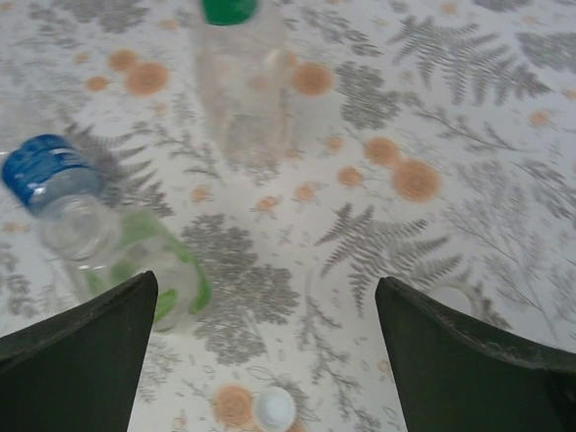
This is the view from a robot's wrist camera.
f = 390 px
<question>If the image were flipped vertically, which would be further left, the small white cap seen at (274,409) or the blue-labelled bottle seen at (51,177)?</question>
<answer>the blue-labelled bottle</answer>
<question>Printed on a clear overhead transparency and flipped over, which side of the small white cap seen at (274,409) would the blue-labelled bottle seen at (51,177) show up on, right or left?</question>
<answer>right</answer>
